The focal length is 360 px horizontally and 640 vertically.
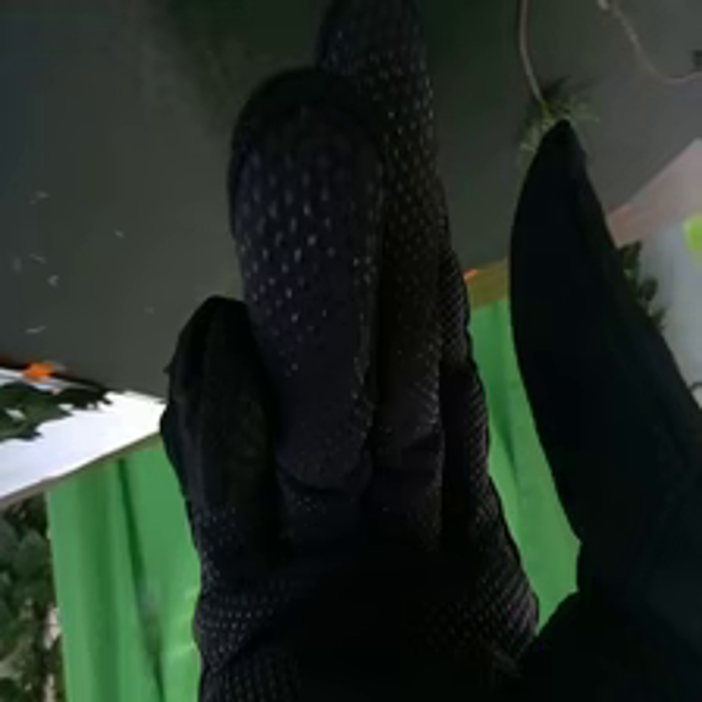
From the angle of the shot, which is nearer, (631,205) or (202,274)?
(202,274)

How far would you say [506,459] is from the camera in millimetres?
1162

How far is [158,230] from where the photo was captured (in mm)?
137

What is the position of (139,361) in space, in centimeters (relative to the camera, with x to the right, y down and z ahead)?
(-13.6, 0.5, 22.2)

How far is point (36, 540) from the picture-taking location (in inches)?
95.57

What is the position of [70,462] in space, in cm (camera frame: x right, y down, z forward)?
(-28.5, 6.4, 35.2)

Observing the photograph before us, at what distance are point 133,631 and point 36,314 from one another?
4.419 feet

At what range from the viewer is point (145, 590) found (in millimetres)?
1220

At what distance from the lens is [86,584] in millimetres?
1205

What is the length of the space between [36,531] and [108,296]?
317.1 centimetres

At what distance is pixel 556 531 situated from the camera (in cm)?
112.6

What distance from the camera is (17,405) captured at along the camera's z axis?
207mm

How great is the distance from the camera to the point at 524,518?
1142 mm

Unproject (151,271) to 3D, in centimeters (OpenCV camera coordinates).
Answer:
(-8.9, -1.9, 15.5)

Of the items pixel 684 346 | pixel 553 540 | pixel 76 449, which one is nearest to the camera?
pixel 76 449

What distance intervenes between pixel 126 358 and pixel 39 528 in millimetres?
3102

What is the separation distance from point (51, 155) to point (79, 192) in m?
0.013

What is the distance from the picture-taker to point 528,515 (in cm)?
114.1

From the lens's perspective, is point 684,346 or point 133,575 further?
point 684,346

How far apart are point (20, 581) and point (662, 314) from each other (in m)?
4.312

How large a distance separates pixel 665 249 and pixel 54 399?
2.920m

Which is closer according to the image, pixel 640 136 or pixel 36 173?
pixel 36 173

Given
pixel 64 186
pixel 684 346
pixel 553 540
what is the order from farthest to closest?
pixel 684 346, pixel 553 540, pixel 64 186
